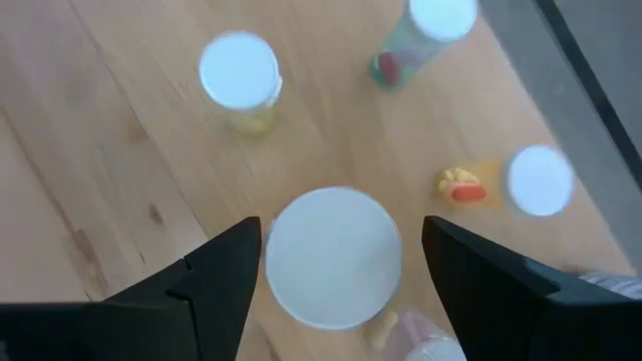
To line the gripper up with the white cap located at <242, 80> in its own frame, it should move 35 mm to the left and 48 mm up.
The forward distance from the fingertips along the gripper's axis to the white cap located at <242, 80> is 14 mm.
